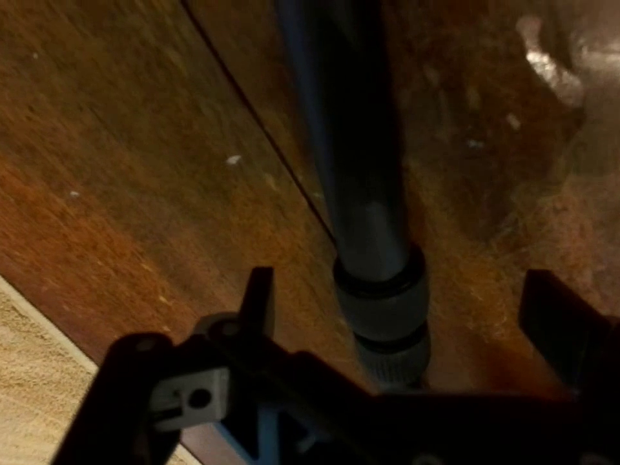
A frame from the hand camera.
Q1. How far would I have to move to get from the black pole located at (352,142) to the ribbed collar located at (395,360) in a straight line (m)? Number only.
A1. 0.093

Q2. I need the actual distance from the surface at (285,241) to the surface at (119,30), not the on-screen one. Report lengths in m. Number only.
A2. 0.095

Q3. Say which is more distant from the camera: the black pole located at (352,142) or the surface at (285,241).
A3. surface at (285,241)

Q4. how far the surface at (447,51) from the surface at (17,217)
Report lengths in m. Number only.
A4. 0.184

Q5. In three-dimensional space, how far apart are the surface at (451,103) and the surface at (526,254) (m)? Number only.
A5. 0.072

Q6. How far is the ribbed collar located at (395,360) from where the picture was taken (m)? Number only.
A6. 0.185

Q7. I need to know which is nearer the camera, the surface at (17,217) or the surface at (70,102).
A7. surface at (70,102)

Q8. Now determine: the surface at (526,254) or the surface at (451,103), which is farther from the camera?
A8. surface at (526,254)

